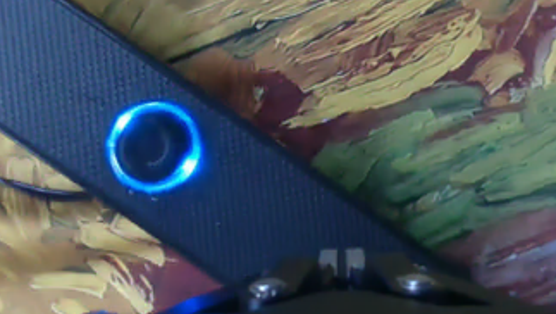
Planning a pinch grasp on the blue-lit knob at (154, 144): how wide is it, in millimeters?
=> 36
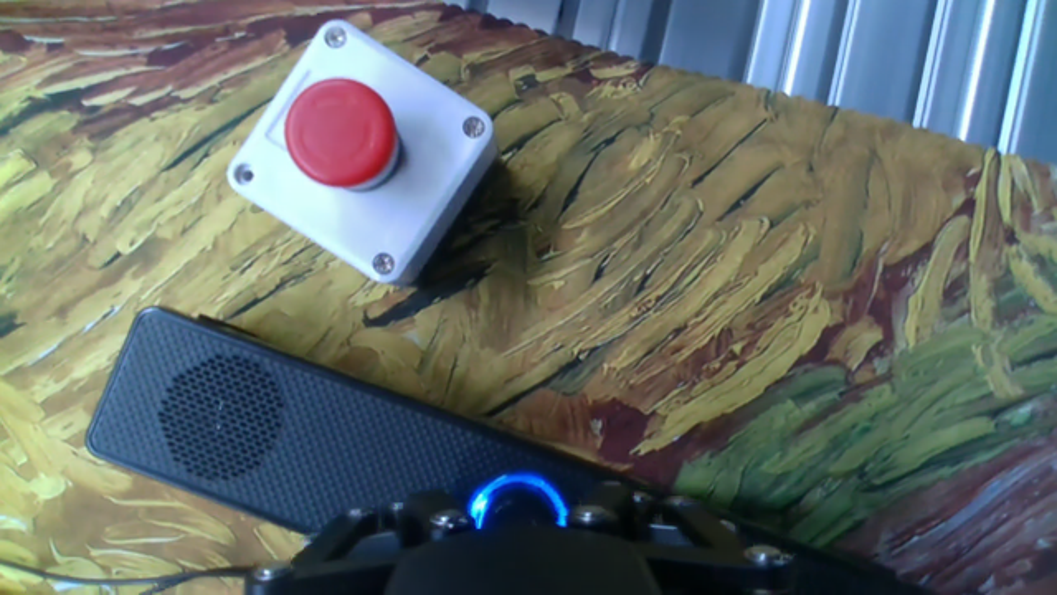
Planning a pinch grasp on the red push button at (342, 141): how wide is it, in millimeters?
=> 34
